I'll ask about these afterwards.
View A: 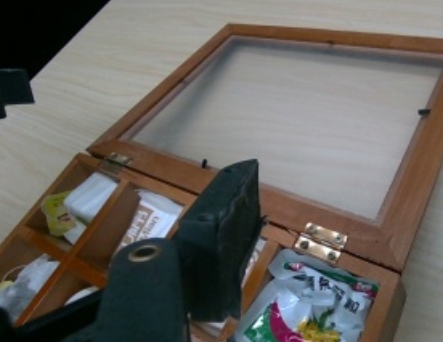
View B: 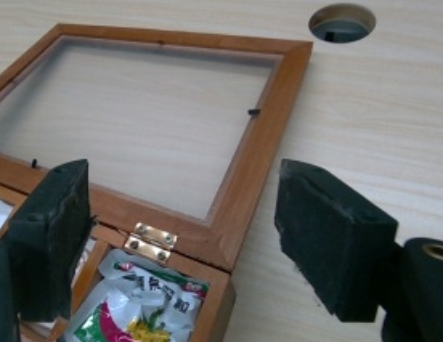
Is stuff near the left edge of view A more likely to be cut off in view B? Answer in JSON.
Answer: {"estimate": "yes"}
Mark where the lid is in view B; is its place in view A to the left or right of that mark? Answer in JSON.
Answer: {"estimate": "right"}
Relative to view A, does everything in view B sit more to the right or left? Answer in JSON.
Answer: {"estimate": "left"}
